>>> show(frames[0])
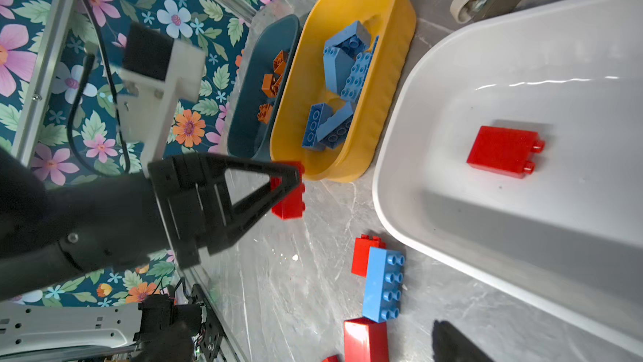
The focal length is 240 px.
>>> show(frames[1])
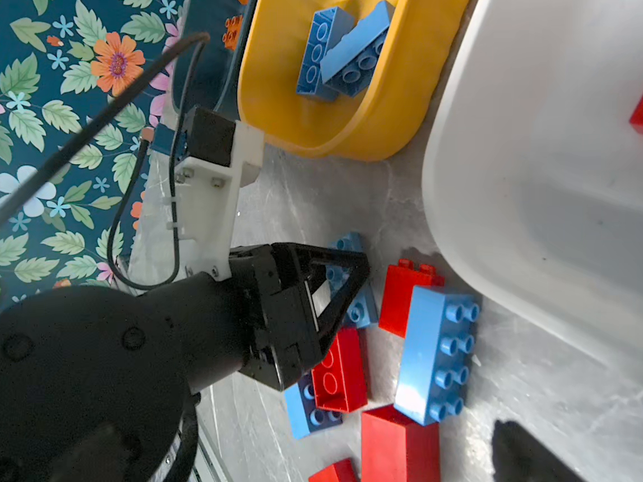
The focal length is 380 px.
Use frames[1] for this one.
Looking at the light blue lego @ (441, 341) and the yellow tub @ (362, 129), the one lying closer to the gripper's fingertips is the light blue lego.
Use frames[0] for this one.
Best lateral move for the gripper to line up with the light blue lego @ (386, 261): right.
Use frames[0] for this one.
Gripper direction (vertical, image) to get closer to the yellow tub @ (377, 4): up.
